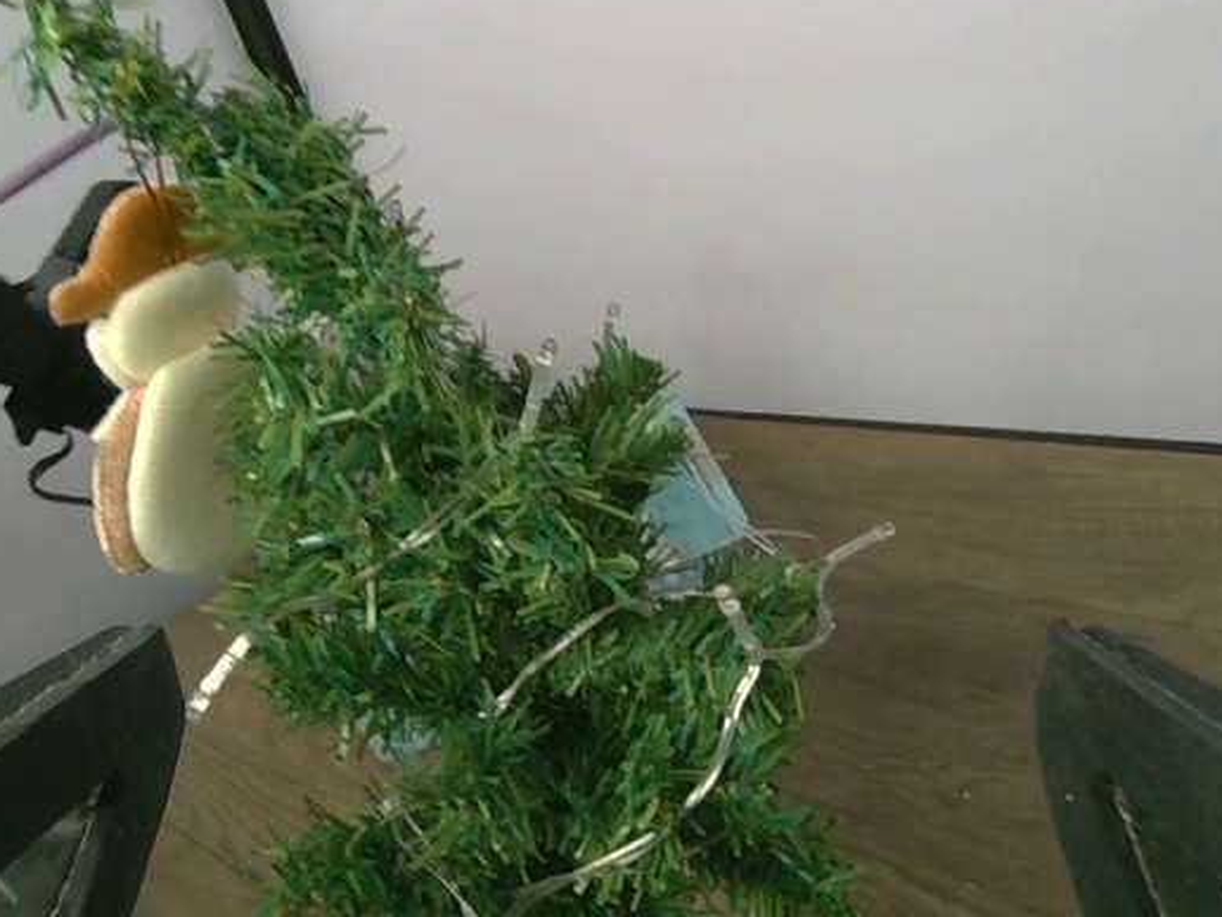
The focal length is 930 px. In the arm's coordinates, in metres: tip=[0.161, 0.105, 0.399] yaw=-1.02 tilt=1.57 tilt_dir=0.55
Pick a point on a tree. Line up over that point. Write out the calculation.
Tree: at (458, 579)
Spot straight below the gripper: below the picture
Offset right in the picture ≈ -0.055 m
Offset up in the picture ≈ 0.110 m
Picture right, in the arm's axes = (cos(yaw), sin(yaw)) = (cos(-1.02), sin(-1.02)) = (0.523, -0.852)
Picture up, in the arm's axes = (-sin(yaw), cos(yaw)) = (0.852, 0.523)
Move = offset right × picture right + offset up × picture up = -0.055 × (0.523, -0.852) + 0.110 × (0.852, 0.523) = (0.065, 0.104) m
New position = tip + move = (0.161, 0.105) + (0.065, 0.104) = (0.226, 0.209) m
Length of the move = √(0.065² + 0.104²) = 0.123 m
Lined up before moving (within 0.02 m)? 0.123 ≥ 0.02, so no
